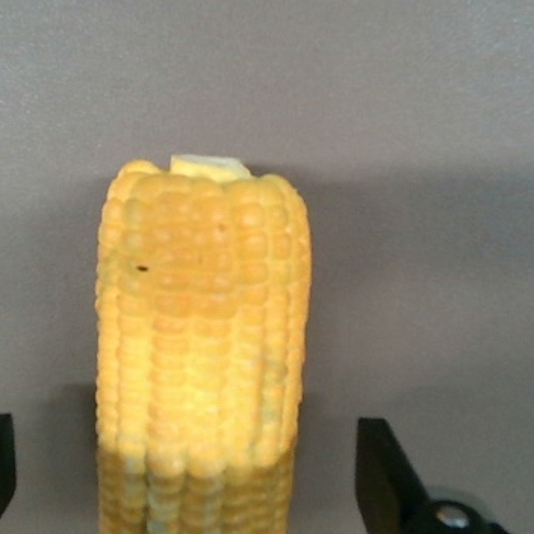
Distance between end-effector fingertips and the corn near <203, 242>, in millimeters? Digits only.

70

